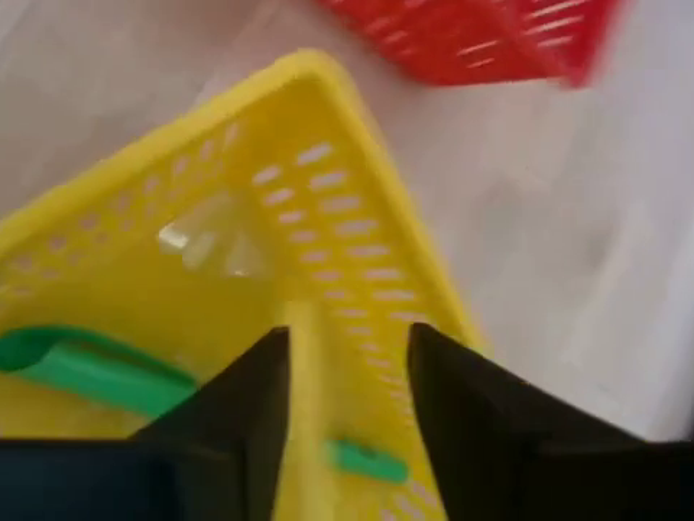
Which way is the green marker at column 90, row 366 from the hand, and how far along each of the hand's axes? Tell me briefly.
It's 6.9 cm to the left, 1.8 cm down and 1.6 cm forward.

